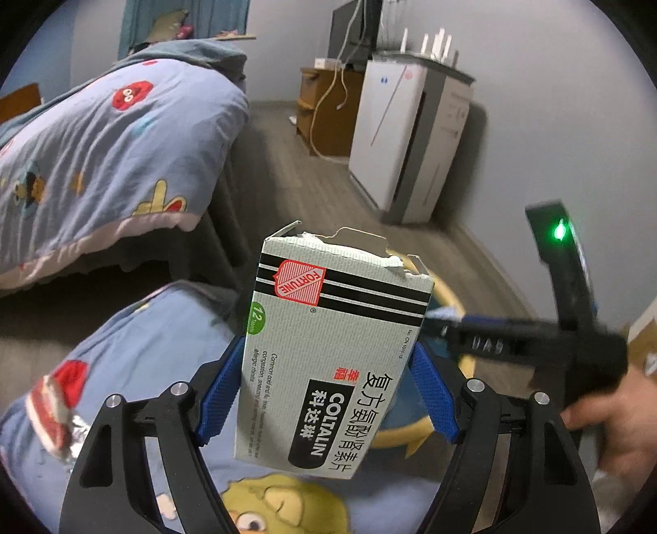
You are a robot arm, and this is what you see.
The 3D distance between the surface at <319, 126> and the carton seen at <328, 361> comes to 1317mm.
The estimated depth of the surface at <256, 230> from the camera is 772mm.
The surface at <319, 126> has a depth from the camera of 1154mm.
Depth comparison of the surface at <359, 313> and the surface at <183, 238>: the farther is the surface at <183, 238>.
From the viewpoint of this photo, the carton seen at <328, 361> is 96mm away.
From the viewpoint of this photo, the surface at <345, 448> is 101mm away.
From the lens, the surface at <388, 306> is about 94mm away.
